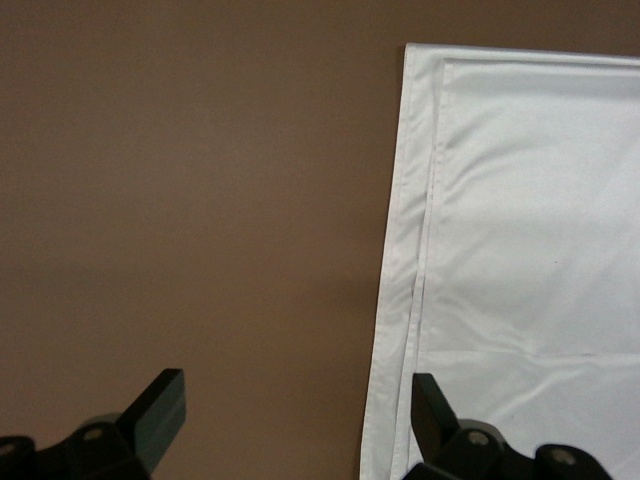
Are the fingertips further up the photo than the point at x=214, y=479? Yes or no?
Yes.

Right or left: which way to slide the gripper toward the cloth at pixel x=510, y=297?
Right.

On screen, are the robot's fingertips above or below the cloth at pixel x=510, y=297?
Below.

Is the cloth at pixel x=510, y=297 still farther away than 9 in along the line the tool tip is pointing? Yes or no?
Yes.

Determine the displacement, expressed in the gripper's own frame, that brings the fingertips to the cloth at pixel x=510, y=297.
Right by 9.7 in; down by 1.3 in; forward by 12.6 in.

